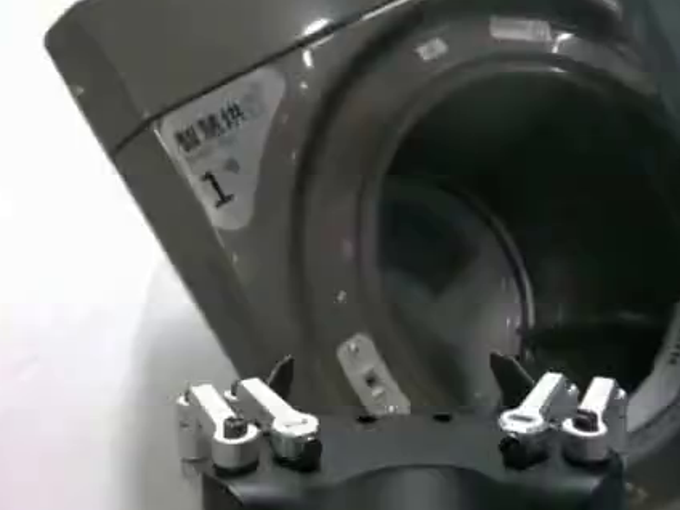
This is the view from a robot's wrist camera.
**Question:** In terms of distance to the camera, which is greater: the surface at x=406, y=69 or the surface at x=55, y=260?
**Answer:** the surface at x=55, y=260

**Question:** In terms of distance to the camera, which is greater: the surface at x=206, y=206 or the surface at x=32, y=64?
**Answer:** the surface at x=32, y=64

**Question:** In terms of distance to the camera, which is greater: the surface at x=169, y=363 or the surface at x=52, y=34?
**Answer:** the surface at x=169, y=363

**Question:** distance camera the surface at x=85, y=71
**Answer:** roughly 51.3 cm

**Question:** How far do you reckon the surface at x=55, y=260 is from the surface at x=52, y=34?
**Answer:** roughly 81.1 cm

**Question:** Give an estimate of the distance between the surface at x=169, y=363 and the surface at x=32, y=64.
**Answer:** roughly 77.5 cm

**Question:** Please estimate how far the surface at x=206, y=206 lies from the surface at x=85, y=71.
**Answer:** roughly 17.9 cm

